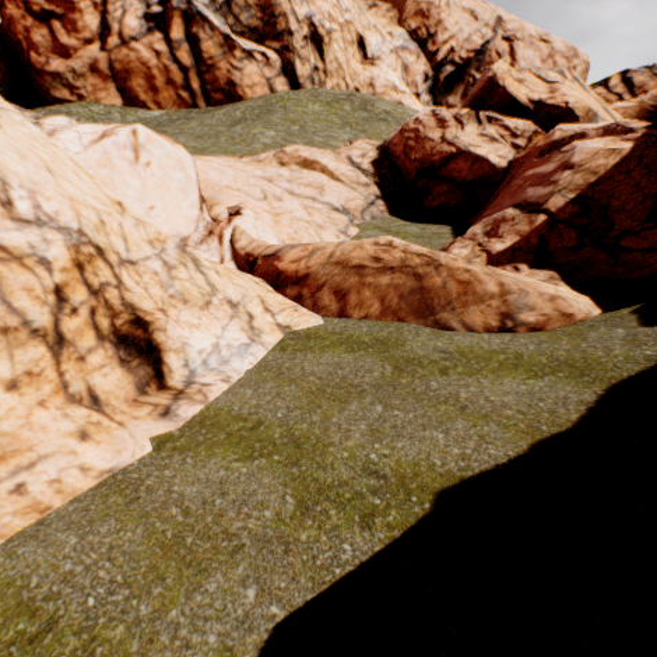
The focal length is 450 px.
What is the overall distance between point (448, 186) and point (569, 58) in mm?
58794

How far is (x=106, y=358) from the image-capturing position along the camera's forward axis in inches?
254

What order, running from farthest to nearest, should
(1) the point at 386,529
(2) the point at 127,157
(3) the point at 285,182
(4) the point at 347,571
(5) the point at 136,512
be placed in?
(3) the point at 285,182
(2) the point at 127,157
(5) the point at 136,512
(1) the point at 386,529
(4) the point at 347,571

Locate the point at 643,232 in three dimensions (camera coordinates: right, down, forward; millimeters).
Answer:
(7161, -2185, 10208)

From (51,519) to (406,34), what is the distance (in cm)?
6377

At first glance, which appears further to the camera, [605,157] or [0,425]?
[605,157]

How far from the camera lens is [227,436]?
6.07 metres

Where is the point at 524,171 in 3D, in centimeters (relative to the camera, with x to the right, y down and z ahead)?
(640, -514, 1451)

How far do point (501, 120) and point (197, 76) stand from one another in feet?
102

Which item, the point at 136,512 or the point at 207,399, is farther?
the point at 207,399

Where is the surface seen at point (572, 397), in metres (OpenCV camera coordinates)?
(3.28, 0.92, 6.11)

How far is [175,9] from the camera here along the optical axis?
3687 centimetres

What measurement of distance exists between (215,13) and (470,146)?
111 ft

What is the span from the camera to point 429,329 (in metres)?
8.58

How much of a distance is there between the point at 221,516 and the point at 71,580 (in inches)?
56.6

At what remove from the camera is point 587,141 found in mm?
12914

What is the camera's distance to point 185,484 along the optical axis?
17.4ft

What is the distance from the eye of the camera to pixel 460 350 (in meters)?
7.68

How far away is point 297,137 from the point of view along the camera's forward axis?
2712cm

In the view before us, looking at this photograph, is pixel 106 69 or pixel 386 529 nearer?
pixel 386 529

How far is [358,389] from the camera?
273 inches

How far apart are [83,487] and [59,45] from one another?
47.1 m

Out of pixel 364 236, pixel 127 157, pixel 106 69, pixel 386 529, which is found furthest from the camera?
pixel 106 69
